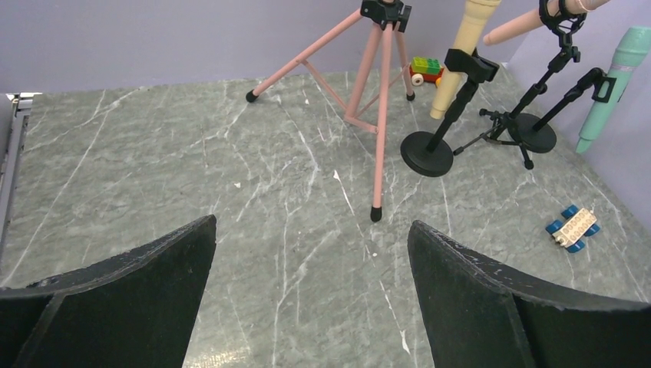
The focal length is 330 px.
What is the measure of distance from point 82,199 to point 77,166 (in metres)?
0.067

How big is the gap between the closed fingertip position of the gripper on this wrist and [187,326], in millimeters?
63

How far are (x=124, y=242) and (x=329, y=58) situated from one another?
1.814 ft

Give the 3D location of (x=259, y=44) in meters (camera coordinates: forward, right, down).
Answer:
(0.669, -0.131, -0.288)

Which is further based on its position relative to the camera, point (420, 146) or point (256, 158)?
point (420, 146)

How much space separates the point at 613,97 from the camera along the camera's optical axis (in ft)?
1.971

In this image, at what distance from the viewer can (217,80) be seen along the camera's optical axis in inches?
27.62

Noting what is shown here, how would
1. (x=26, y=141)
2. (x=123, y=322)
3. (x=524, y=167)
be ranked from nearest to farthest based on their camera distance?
(x=123, y=322) < (x=26, y=141) < (x=524, y=167)

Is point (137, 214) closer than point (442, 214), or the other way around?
point (137, 214)

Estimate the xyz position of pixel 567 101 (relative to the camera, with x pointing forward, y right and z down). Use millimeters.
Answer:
(683, 506, -176)

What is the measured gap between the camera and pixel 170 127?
61.2cm

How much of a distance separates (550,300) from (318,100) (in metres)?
0.695

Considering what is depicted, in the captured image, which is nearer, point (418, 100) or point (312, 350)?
point (312, 350)

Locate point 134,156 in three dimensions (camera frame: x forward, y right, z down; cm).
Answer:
(56.6, -32.7, -5.2)

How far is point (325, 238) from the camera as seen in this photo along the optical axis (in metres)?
0.543

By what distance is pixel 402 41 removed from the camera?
1.824ft

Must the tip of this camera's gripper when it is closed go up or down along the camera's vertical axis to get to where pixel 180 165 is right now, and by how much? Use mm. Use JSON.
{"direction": "up", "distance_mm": 54}

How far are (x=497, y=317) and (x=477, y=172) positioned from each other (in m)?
0.673

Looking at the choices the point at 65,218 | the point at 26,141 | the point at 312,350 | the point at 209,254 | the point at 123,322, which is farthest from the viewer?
the point at 26,141

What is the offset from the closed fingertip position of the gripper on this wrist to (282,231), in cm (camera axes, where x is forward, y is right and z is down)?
(38.8, -6.2, 5.7)

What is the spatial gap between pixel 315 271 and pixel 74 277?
0.446 m

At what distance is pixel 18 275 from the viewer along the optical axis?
437 mm

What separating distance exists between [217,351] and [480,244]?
460mm

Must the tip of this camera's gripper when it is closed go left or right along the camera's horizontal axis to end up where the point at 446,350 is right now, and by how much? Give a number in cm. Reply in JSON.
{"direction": "right", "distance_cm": 4.4}

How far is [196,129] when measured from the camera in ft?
2.038

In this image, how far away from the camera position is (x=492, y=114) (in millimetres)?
680

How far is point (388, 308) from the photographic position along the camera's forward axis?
0.497 m
